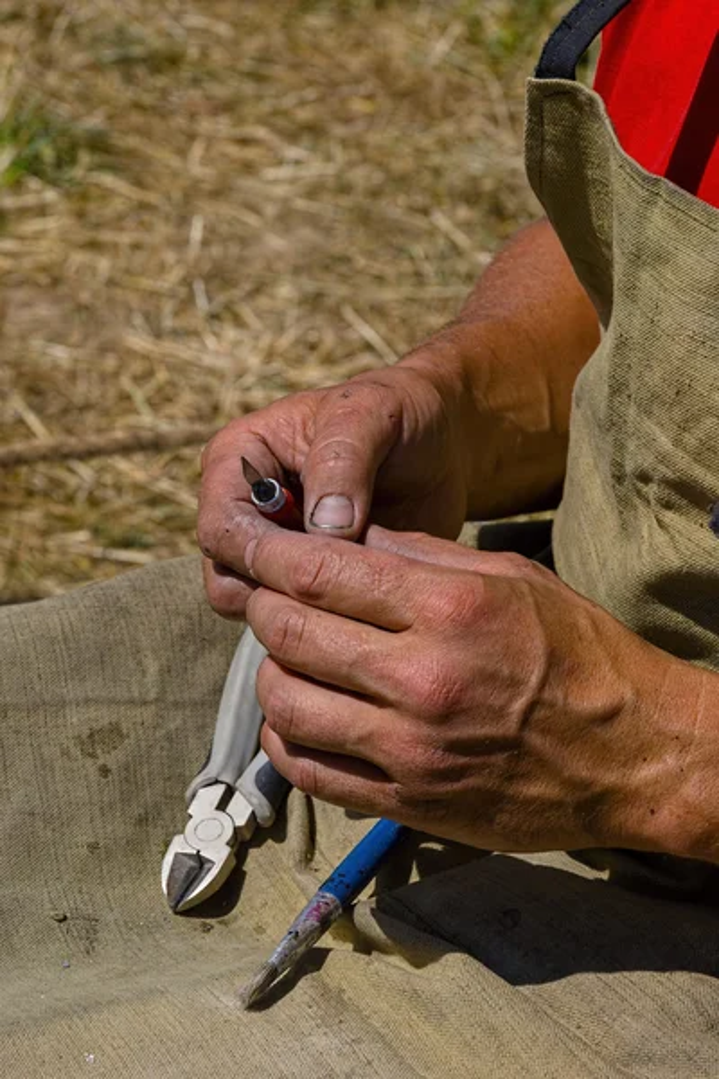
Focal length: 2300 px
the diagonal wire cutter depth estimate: 74.4 cm
